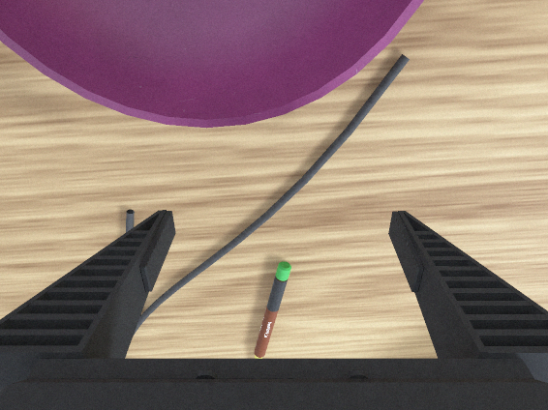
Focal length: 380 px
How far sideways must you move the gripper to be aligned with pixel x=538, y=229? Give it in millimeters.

Probably 143mm right.

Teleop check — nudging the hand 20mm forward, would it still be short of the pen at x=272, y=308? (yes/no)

Yes.

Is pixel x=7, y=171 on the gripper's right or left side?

Pretty sure it's left.

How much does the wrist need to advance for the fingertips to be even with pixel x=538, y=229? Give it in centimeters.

About 4.2cm, forward only.

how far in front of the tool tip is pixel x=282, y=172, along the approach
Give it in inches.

About 1.7in, forward only.

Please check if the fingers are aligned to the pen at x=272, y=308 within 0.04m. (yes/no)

No.

